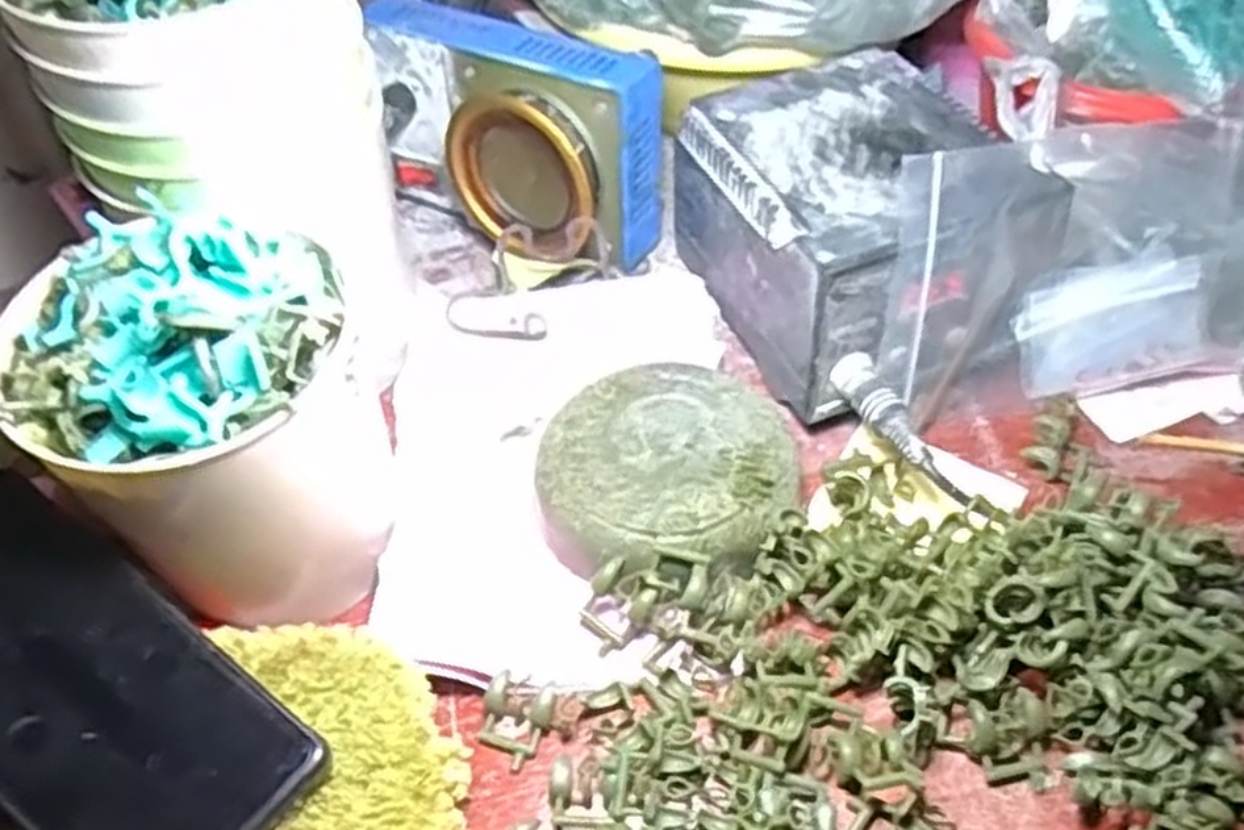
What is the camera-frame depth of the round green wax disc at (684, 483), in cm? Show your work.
Edges: (534, 470), (800, 470)
True span parallel to the image plane ≈ 10.7 cm
Apparent span = 800 - 534 = 266 px
Focal length ≈ 1050 px
Depth = focal length * true span / apparent span = 1050 * 10.7 / 266 = 42.2 cm
